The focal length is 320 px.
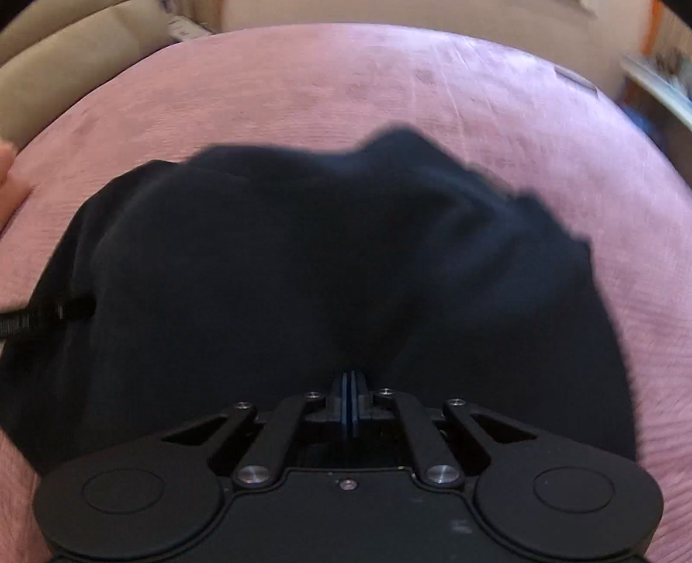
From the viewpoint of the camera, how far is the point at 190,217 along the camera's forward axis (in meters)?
0.163

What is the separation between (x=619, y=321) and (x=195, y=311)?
12.66 inches

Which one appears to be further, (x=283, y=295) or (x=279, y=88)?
(x=279, y=88)

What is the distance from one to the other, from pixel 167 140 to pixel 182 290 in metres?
0.367

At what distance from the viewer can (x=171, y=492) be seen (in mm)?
46

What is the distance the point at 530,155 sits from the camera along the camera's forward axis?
0.340 meters

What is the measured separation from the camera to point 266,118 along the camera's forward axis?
381mm

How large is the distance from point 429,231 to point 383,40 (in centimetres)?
86.3

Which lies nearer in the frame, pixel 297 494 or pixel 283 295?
pixel 297 494

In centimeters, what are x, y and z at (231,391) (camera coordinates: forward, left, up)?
(13.9, 5.4, -4.1)

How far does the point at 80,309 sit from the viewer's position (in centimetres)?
15.3

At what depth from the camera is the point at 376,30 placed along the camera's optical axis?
770 mm

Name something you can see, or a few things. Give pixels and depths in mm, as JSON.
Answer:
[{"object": "pink bedspread", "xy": [475, 95], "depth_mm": 446}]

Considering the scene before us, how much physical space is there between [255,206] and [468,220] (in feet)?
0.382

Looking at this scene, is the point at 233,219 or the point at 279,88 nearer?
the point at 233,219

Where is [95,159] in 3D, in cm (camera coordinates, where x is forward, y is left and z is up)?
(37.3, 42.2, 23.9)

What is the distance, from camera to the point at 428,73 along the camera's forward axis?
19.62 inches

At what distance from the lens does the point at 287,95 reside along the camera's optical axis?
0.427 m
